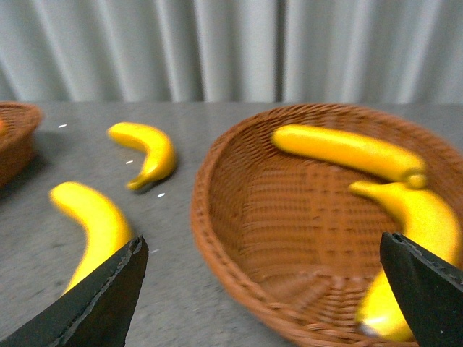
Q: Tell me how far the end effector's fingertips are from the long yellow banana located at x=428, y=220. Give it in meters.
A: 0.201
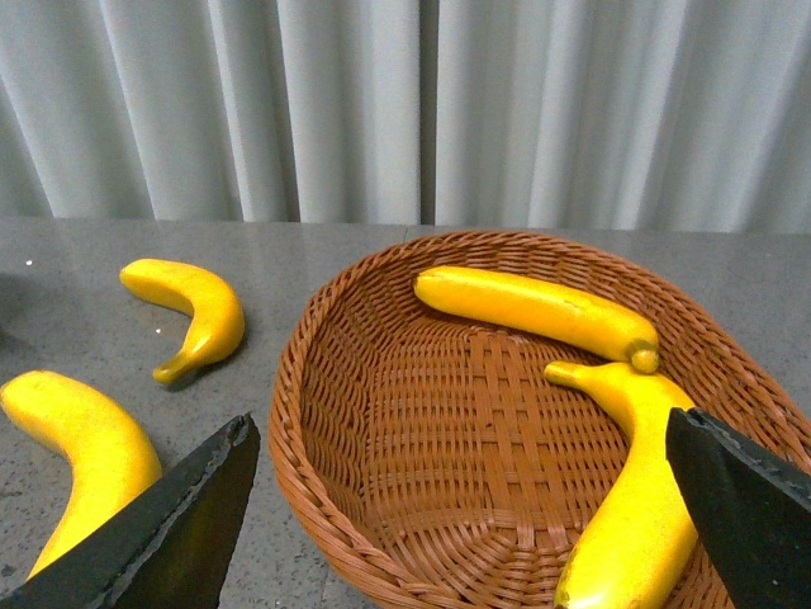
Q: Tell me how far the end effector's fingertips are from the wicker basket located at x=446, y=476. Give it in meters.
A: 0.185
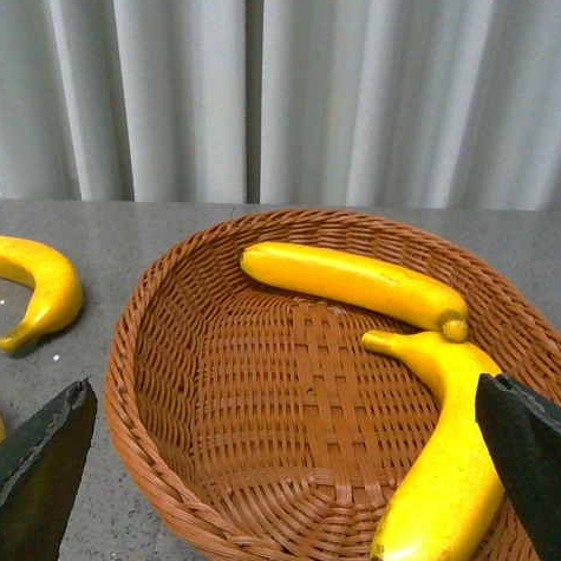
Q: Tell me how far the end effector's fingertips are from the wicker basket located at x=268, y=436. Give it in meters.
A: 0.186
